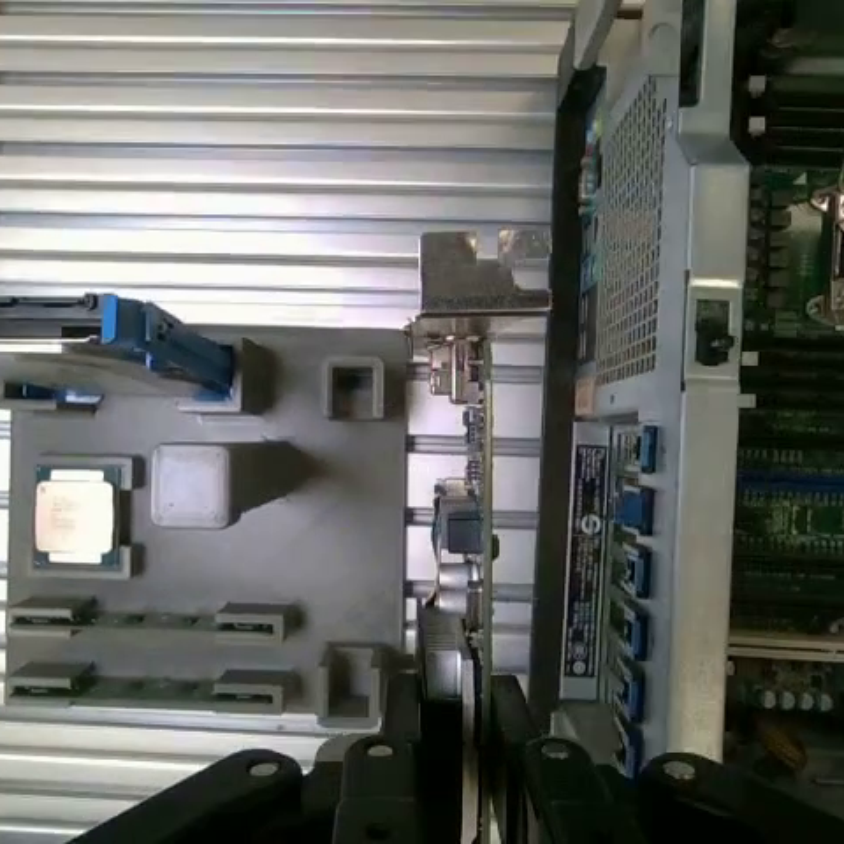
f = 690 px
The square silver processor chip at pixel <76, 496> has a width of 4.3 centimetres.
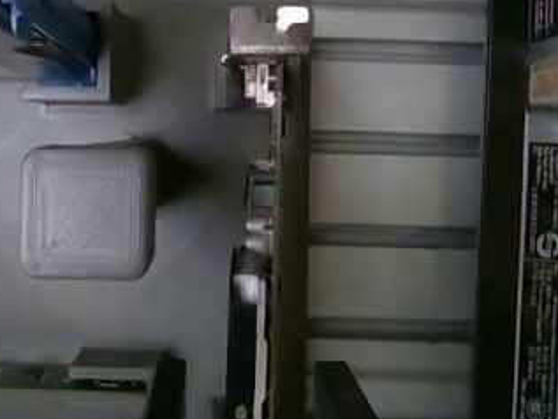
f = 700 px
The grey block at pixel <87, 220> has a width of 2.9 centimetres.
